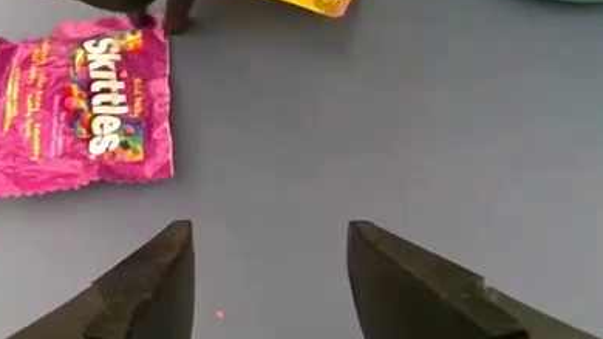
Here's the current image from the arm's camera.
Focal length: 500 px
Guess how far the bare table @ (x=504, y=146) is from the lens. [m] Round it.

0.18 metres

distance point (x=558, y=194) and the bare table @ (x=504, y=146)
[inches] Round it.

1 inch

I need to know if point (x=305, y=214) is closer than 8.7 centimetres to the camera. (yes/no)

No

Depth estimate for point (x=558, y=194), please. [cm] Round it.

17 centimetres

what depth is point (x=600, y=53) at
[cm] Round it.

20 centimetres

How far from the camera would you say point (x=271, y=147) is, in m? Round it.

0.18 metres

